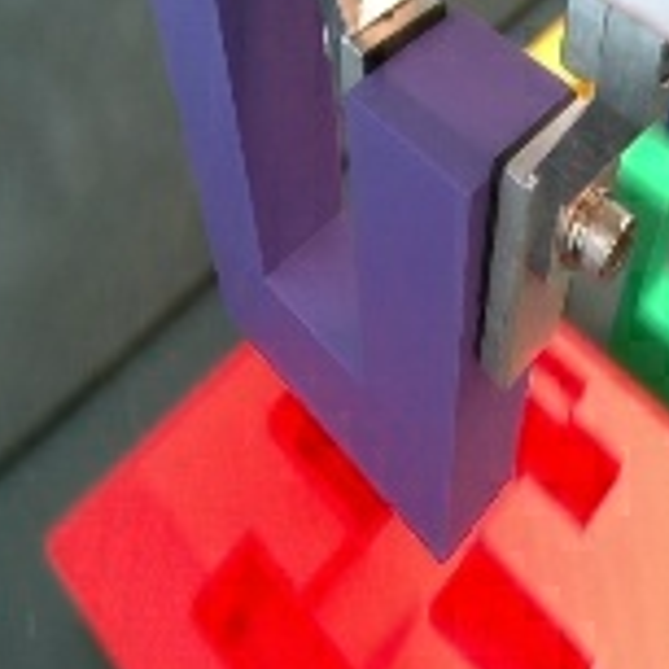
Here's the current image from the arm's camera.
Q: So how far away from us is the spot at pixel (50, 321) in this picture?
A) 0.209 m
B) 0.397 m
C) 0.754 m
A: B) 0.397 m
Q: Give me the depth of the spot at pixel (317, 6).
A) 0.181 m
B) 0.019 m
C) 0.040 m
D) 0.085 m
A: A) 0.181 m
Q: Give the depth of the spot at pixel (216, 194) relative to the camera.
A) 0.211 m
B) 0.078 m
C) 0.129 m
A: A) 0.211 m
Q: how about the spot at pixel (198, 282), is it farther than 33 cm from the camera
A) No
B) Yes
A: B) Yes
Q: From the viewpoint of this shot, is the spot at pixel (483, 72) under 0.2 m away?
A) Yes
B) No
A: A) Yes
